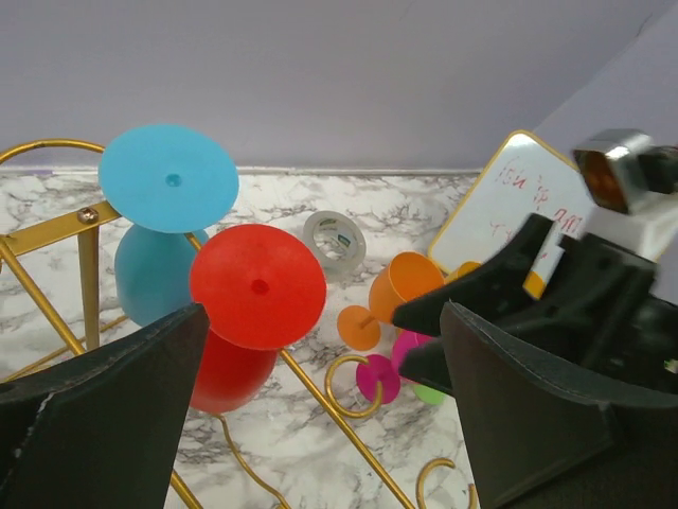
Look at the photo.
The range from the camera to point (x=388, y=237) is 777 mm.
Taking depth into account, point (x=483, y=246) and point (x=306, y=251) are 577 mm apart.
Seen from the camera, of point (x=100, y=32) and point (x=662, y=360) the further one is point (x=100, y=32).
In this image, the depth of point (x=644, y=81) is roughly 774 mm.
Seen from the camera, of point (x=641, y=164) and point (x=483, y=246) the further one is point (x=483, y=246).
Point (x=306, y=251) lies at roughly 249 mm from the camera.
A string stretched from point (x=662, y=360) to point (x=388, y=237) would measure 571 mm.
